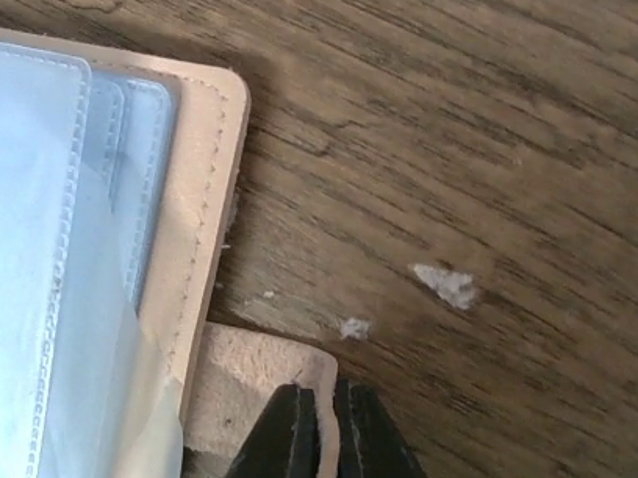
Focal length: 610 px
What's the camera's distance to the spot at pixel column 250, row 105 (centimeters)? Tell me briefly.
10.0 centimetres from the camera.

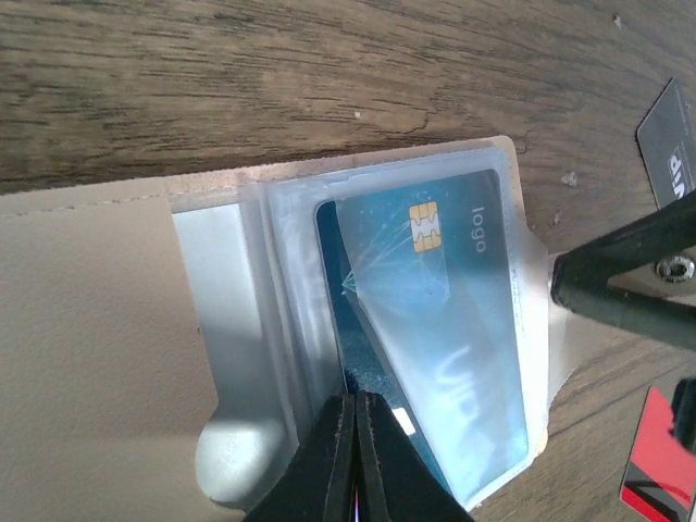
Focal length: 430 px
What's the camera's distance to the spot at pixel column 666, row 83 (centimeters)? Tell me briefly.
19.9 centimetres from the camera.

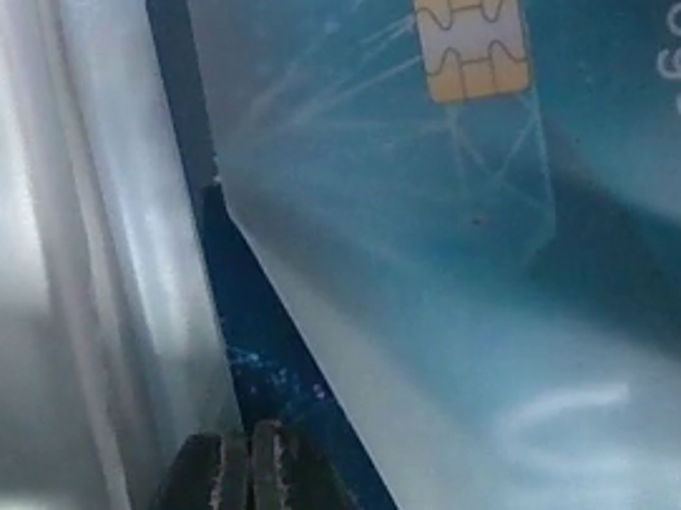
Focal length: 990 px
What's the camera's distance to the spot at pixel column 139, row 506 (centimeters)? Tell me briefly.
9.2 centimetres from the camera.

